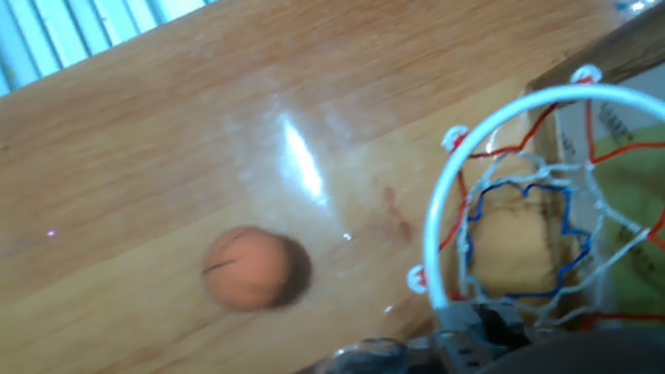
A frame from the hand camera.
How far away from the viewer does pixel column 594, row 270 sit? 441 millimetres.
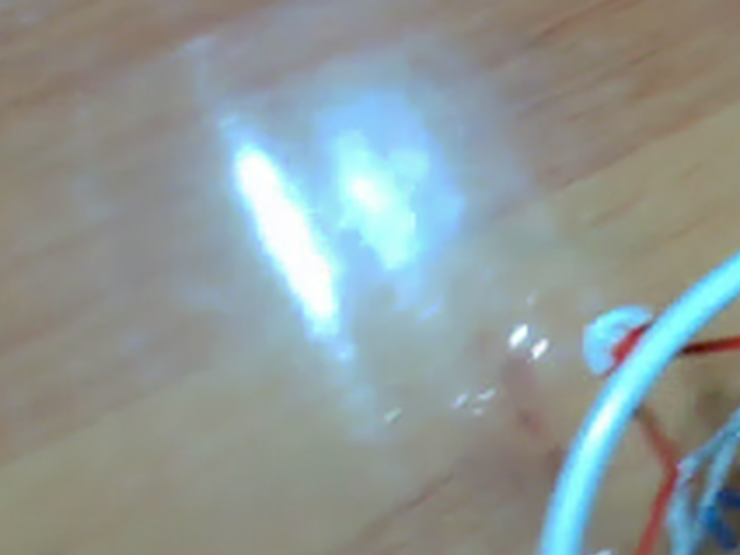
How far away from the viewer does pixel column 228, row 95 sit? 520 millimetres.
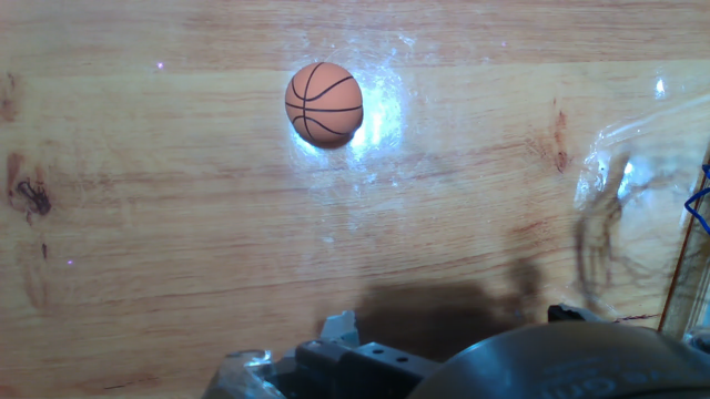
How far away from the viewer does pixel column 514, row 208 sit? 426 millimetres.
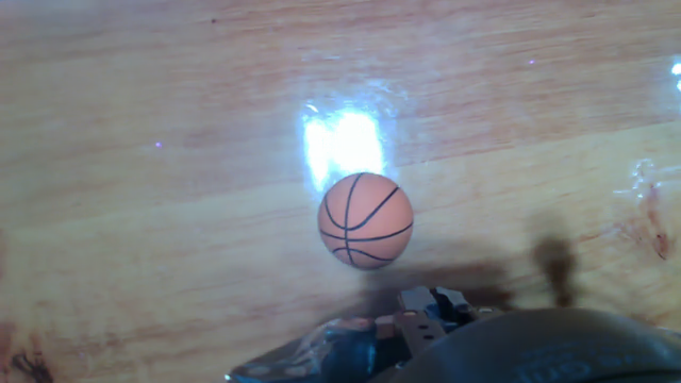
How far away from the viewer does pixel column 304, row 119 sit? 338 millimetres.
